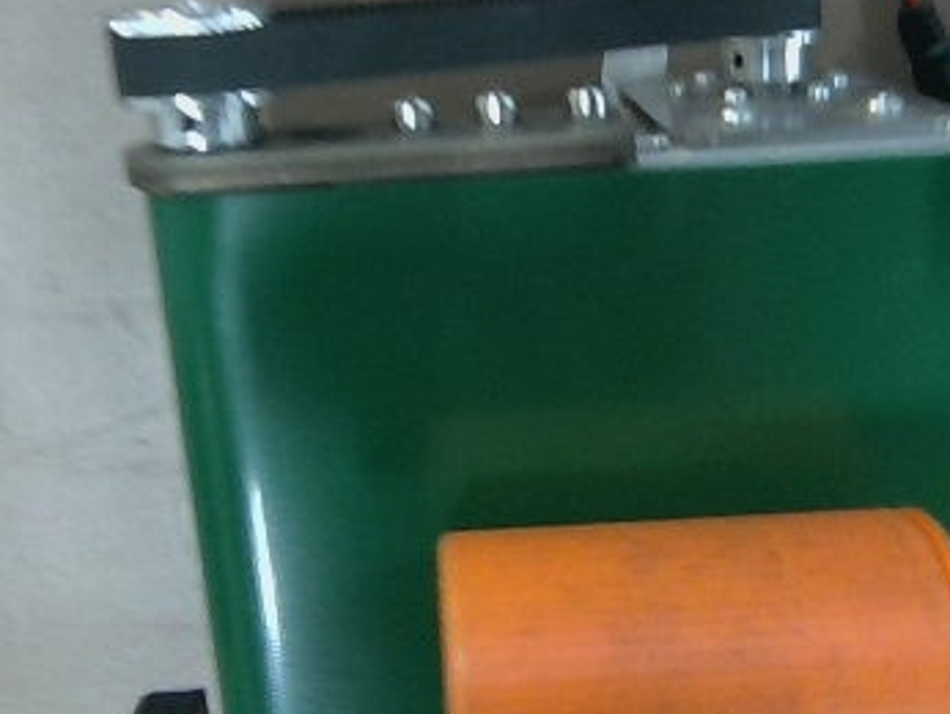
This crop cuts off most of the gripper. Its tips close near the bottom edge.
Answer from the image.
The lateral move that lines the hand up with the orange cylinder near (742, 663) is 2.6 cm right.
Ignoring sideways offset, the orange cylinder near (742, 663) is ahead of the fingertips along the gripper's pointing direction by 3.3 cm.
